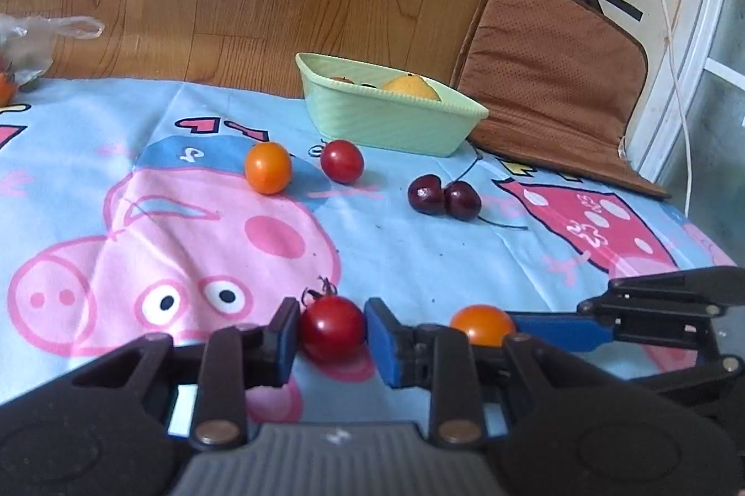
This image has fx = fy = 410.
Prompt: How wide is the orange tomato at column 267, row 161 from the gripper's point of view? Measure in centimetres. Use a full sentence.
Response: Measured across, the orange tomato at column 267, row 161 comes to 3 cm.

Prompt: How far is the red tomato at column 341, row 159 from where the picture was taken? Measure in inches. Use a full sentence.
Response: The camera is separated from the red tomato at column 341, row 159 by 11 in.

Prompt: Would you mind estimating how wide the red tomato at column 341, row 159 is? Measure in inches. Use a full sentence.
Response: The true width of the red tomato at column 341, row 159 is 1 in.

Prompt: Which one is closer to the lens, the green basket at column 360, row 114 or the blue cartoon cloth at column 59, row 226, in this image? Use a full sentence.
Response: Weighing the green basket at column 360, row 114 against the blue cartoon cloth at column 59, row 226 for camera distance, the nearer is the blue cartoon cloth.

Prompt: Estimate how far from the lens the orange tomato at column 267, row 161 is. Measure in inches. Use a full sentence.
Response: The orange tomato at column 267, row 161 sits 9 in from the camera.

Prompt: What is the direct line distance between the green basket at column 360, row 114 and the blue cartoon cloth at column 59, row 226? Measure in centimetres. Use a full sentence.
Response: The vector from the green basket at column 360, row 114 to the blue cartoon cloth at column 59, row 226 has a length of 24 cm.

